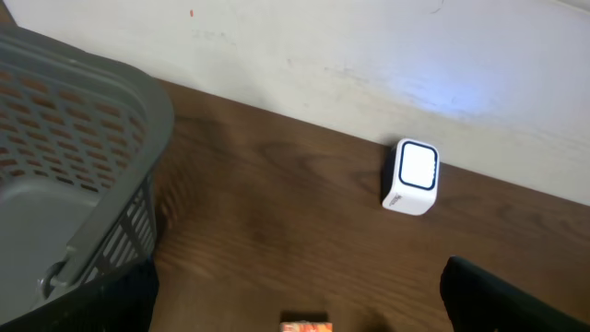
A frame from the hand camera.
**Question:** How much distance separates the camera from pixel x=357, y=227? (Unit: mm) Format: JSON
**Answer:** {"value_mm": 543}

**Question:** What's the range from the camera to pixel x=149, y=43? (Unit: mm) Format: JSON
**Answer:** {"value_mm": 561}

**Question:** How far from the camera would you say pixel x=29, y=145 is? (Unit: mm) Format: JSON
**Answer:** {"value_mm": 372}

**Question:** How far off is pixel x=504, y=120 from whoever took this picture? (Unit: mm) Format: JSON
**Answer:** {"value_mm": 556}

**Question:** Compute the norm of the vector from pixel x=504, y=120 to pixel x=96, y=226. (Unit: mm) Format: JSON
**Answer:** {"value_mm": 646}

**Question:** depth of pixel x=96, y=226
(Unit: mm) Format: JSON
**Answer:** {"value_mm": 197}

